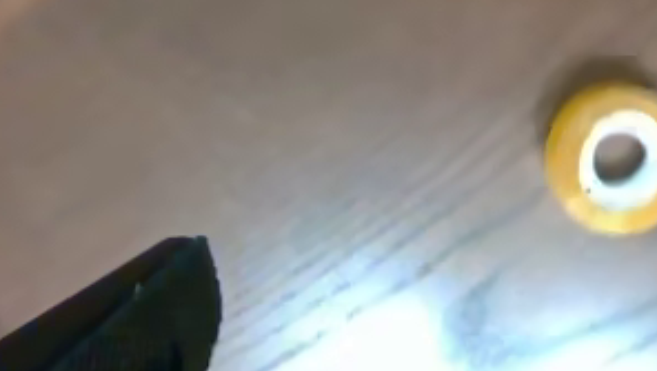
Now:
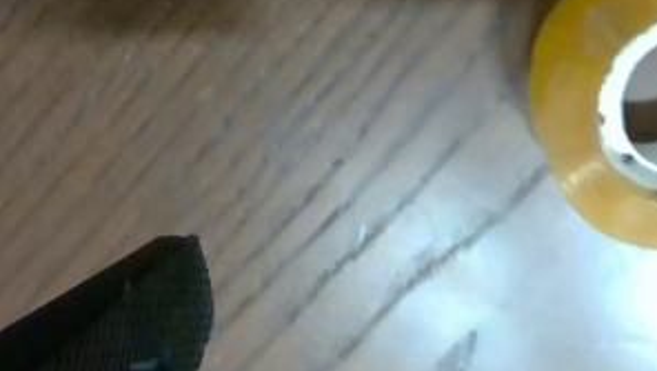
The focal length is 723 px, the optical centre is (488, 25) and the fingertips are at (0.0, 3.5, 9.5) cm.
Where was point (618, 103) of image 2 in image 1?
[590, 160]
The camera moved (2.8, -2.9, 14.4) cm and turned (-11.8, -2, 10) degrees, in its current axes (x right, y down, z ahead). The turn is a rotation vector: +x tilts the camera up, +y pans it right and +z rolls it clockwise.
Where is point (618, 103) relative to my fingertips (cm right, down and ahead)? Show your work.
In image 1: (590, 160)
Lens distortion: small
With the camera's turn undone = (590, 160) rotated by (11.8, 2, -10) degrees = (623, -11)
Shift in y = -11 - 103 = -114 px
Pixels from centre = -11 - 25 = -36 px
Depth = (focal length * move down - pixels from centre * move ahead) / shift = (723 * (-2.9) - (-36) * 14.4) / (-114) = (-2096.7 - (-518.4)) / (-114) = -1578.3 / (-114) = 13.8 cm
Right of the camera = (x - centre x) * depth / focal length = (618 - 488) * 13.8 / 723 = 2.5 cm
Down from the camera = (y - centre y) * depth / focal length = (103 - 25) * 13.8 / 723 = 1.5 cm
From the fingertips = (right, down, depth) - fingertips = (2.5, 1.5, 13.8) - (0.0, 3.5, 9.5) = (2.5, -2.0, 4.3) cm
Between the fingers? no
